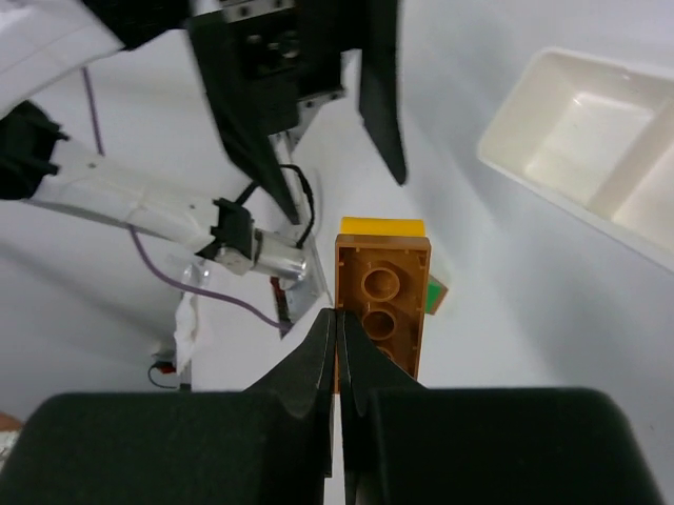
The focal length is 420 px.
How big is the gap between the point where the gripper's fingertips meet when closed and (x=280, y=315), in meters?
0.52

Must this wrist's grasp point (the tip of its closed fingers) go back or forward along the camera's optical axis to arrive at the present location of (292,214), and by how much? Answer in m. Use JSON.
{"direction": "forward", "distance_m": 0.108}

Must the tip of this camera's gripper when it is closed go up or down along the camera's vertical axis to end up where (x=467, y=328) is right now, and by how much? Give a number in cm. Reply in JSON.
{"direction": "down", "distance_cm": 4.4}

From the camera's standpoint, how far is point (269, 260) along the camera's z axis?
61.1 cm

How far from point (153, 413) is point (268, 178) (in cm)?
23.2

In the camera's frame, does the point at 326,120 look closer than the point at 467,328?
No

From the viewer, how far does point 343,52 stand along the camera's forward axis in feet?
0.88

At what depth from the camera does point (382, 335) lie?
5.74 inches

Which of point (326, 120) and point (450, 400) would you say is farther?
point (326, 120)

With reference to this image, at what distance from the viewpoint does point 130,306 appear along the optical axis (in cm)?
123.8

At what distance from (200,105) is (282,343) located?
50.2cm

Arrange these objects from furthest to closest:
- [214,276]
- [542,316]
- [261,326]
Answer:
[214,276] → [261,326] → [542,316]

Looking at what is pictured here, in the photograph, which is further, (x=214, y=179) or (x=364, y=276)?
(x=214, y=179)

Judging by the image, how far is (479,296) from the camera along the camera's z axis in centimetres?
38.1

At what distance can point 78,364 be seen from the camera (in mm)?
1336

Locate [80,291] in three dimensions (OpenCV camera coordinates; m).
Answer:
(-0.737, 0.096, 1.146)

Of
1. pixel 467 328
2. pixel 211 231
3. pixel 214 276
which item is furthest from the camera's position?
pixel 214 276

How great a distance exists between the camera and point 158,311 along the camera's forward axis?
1283 mm

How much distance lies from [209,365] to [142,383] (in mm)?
810

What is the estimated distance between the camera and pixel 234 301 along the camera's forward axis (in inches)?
30.80

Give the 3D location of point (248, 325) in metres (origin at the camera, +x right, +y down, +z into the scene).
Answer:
(-0.177, 0.125, 0.759)

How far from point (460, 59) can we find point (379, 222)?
1.350 ft

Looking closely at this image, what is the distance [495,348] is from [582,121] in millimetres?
203

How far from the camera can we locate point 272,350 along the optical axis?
2.176 ft

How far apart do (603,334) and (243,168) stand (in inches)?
10.88

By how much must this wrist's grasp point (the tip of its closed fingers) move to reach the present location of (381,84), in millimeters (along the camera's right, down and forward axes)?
(25, -127, 104)

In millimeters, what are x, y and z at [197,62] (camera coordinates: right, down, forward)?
(-78, -103, 217)
